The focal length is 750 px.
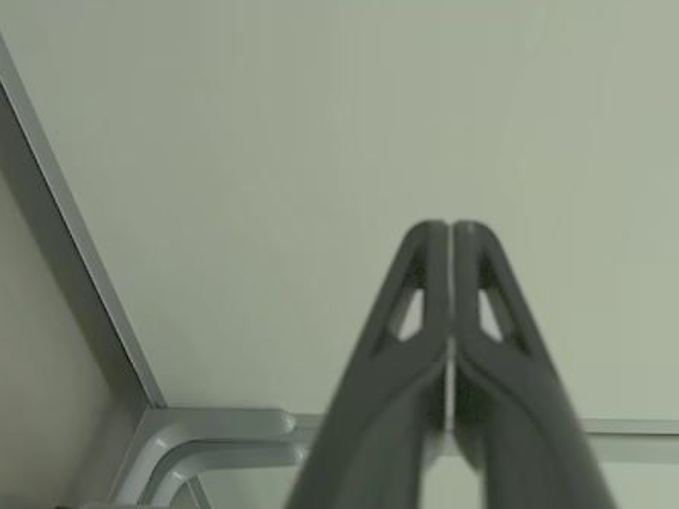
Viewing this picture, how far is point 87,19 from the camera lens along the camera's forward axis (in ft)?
2.01

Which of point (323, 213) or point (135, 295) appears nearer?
point (323, 213)

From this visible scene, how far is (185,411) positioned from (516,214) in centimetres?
49.1

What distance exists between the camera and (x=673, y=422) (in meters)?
0.80

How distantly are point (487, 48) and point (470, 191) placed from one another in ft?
0.45

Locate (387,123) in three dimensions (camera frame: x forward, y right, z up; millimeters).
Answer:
(622, 42, 112)

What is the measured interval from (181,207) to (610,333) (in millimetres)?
439

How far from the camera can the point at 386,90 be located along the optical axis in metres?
0.60

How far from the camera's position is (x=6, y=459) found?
78.6 cm

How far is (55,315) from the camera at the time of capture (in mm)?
863

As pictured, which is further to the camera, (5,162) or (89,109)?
(5,162)

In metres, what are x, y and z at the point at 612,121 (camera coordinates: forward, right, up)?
(0.579, 0.222, 0.108)

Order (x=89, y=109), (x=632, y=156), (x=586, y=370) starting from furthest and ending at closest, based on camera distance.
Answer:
(x=586, y=370) → (x=89, y=109) → (x=632, y=156)

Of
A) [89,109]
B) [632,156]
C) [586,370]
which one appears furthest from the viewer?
[586,370]

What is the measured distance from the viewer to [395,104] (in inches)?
24.05

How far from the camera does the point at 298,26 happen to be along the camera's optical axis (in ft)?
1.91

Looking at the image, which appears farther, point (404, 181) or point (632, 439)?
point (632, 439)

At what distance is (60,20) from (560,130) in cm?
41.8

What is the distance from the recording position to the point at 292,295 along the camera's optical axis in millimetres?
775

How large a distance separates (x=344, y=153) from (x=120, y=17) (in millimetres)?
212

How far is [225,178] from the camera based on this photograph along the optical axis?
2.273 feet

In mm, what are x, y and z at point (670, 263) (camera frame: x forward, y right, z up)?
(660, 306, -9)

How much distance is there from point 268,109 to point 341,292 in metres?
0.21
